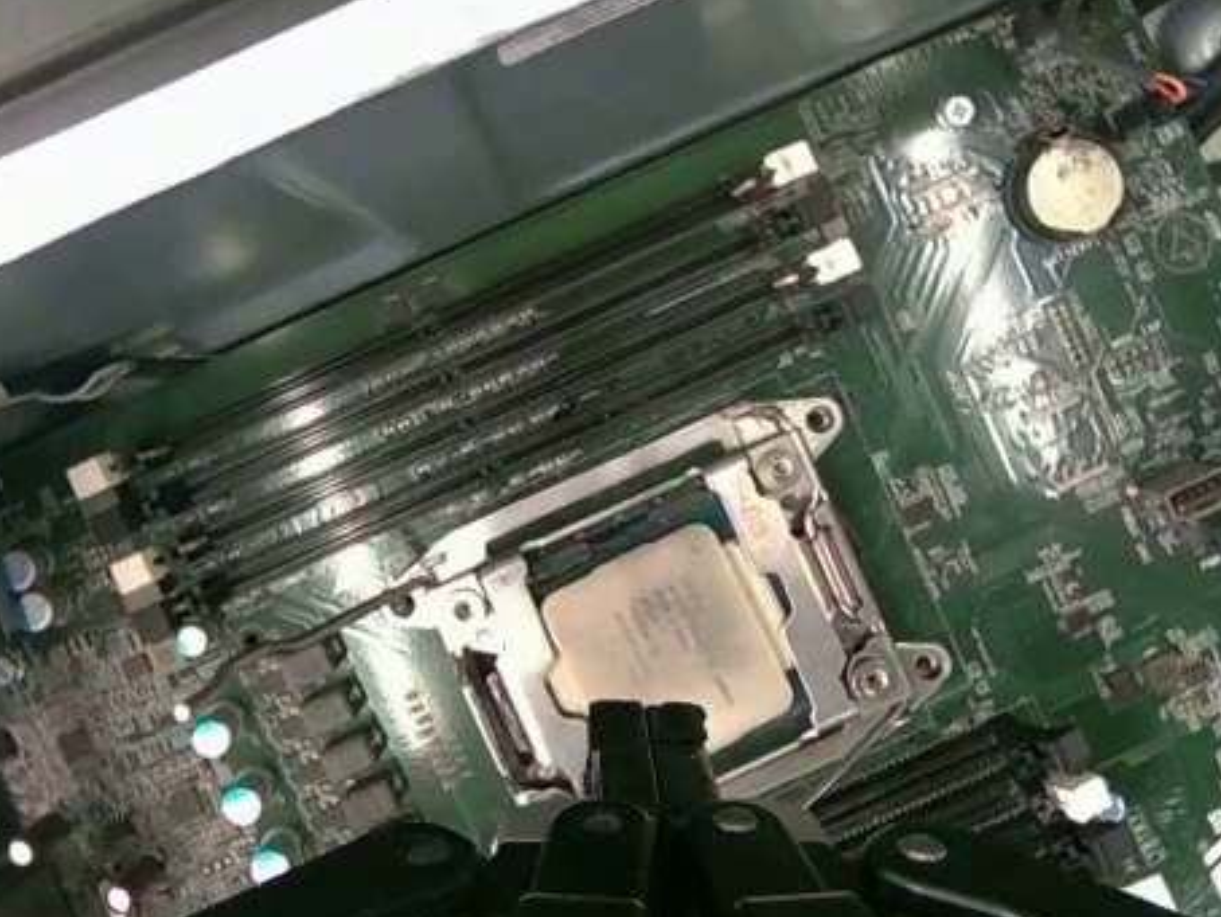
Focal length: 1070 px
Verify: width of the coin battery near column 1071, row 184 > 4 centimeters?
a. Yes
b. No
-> b
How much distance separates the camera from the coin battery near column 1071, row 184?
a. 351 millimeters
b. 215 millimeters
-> b
